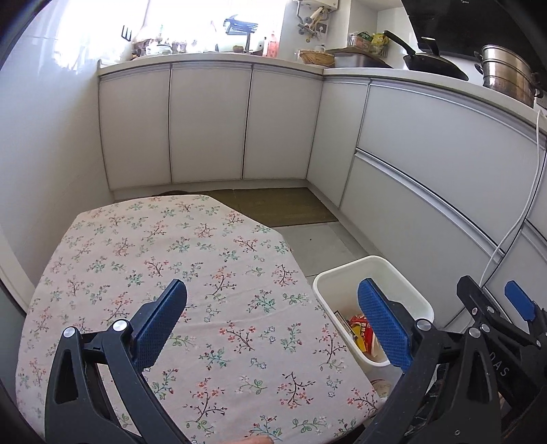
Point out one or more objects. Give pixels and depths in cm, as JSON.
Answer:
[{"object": "pale floral-print cloth", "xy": [191, 273], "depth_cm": 36.6}]

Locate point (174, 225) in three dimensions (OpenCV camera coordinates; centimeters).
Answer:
(-23.8, 0.5, 46.8)

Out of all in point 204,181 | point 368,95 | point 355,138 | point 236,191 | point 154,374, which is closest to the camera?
point 154,374

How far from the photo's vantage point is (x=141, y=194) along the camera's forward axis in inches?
41.00

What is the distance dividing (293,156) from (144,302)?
3.599 feet

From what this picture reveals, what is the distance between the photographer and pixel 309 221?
105.6 centimetres

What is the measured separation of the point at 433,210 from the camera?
20.04 inches

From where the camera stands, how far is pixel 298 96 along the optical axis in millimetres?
985

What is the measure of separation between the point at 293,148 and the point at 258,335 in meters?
1.07

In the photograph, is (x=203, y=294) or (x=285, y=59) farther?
(x=285, y=59)

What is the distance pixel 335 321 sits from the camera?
0.31 meters

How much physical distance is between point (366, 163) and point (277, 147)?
0.53m

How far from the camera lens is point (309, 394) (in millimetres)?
209

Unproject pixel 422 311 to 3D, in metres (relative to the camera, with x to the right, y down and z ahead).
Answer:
(0.326, 0.193, 0.345)

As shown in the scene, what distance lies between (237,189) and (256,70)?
688mm

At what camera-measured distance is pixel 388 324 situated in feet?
0.24

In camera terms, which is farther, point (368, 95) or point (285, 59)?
point (285, 59)

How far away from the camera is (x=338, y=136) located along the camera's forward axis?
937mm
